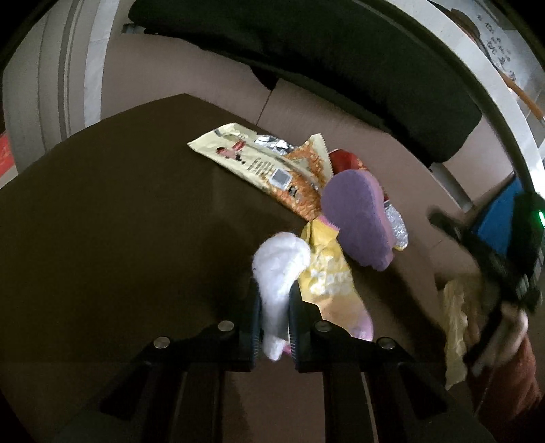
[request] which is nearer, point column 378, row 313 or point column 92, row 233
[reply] Comparing point column 378, row 313 with point column 92, row 233, the nearer to the camera is point column 92, row 233.
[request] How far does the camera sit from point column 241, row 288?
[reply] In camera coordinates, point column 241, row 288 has a depth of 144 millimeters.
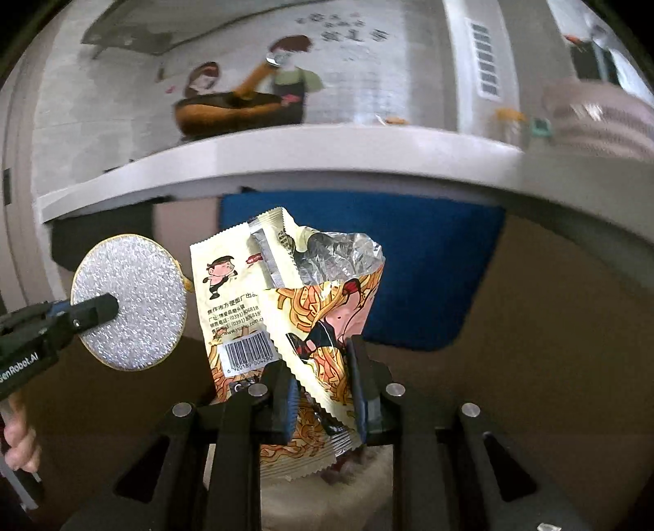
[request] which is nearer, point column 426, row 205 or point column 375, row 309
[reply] Comparing point column 426, row 205 with point column 375, row 309, the nearer to the camera is point column 426, row 205.
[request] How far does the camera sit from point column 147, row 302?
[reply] In camera coordinates, point column 147, row 302 has a depth of 164 millimeters.
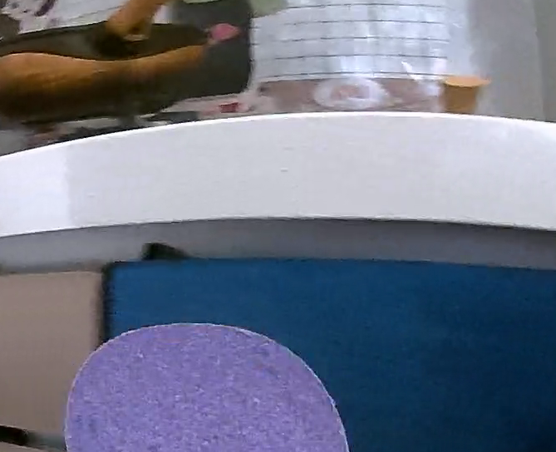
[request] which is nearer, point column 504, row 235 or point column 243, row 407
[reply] Comparing point column 504, row 235 with point column 243, row 407, the nearer to the camera is point column 243, row 407.
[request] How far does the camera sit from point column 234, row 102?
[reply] In camera coordinates, point column 234, row 102 has a depth of 853 millimeters.
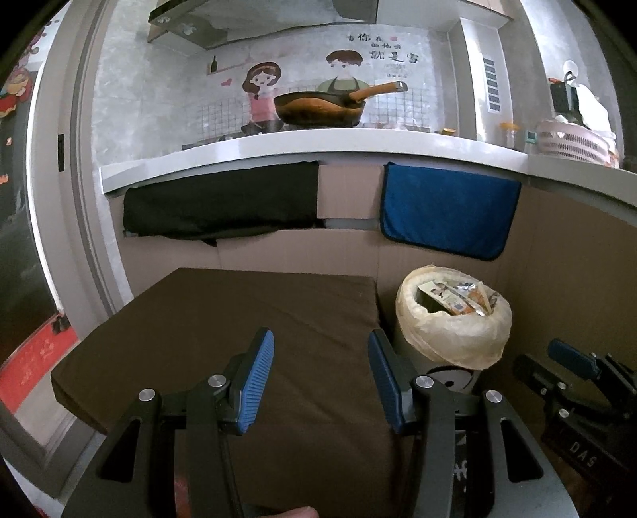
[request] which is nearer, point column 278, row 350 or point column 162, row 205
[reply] Comparing point column 278, row 350 with point column 162, row 205, the nearer to the camera is point column 278, row 350.
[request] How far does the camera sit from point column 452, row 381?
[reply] In camera coordinates, point column 452, row 381 has a depth of 395 millimeters.
